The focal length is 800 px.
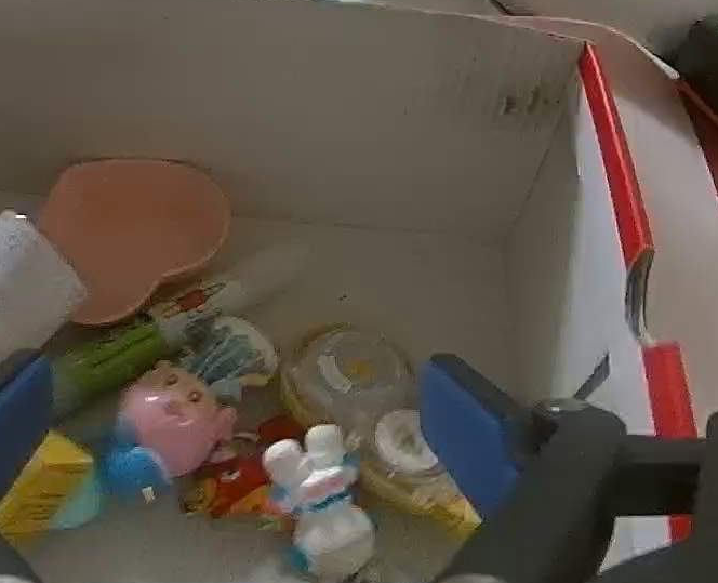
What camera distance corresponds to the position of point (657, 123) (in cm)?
38.2

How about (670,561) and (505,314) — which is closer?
(670,561)

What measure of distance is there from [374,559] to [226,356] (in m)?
0.082

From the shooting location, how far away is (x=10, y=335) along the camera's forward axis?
22.5 centimetres

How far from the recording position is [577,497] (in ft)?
0.257

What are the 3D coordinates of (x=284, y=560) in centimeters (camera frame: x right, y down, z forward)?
(-2.1, 8.7, 24.8)

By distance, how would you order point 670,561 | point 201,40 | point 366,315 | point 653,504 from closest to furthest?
point 670,561
point 653,504
point 201,40
point 366,315

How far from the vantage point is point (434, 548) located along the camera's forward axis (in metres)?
0.256

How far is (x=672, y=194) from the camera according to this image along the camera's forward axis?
14.20 inches

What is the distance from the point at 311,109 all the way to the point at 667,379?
155 millimetres

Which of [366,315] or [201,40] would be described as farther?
[366,315]

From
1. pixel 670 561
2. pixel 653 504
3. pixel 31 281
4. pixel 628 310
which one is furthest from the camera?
pixel 31 281

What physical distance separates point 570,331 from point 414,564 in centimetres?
8.9

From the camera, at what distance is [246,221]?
316mm

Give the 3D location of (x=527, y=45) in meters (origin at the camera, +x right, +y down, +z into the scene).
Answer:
(0.057, -0.079, 0.254)

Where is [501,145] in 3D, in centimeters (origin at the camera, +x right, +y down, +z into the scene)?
(5.3, -5.2, 28.8)

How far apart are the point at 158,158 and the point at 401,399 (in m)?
0.126

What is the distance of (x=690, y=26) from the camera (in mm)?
400

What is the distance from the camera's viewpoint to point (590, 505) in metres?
0.078

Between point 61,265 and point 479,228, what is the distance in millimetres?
167

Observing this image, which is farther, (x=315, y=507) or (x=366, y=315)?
(x=366, y=315)

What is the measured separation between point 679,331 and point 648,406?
151 mm

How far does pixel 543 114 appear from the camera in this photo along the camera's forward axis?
0.275 meters
